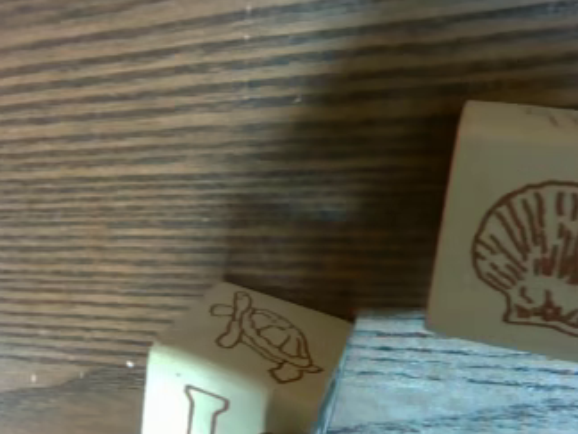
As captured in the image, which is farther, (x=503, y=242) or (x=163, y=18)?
(x=163, y=18)

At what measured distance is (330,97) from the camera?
10.6cm

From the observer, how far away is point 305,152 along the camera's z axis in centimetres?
11.1

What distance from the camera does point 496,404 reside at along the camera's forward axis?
4.45 inches

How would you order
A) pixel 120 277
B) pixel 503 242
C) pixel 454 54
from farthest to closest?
pixel 120 277
pixel 454 54
pixel 503 242

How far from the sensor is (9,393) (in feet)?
0.516

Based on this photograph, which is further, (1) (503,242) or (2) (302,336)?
(2) (302,336)

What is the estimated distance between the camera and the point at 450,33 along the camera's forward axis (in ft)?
0.319

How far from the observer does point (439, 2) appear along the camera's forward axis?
0.096m

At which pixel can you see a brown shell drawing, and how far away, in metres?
[575, 258], 0.072 metres

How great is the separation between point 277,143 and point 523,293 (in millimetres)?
55

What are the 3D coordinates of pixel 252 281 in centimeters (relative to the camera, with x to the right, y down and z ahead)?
(-0.8, 1.4, 12.2)

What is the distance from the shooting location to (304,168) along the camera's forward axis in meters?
0.112

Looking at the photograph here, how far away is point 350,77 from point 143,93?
4.2 cm

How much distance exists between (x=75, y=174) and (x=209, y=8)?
48 millimetres

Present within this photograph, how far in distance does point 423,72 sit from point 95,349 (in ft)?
0.331

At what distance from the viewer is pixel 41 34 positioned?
0.121m

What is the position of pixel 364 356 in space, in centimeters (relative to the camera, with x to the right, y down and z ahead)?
(1.6, 2.9, 11.9)
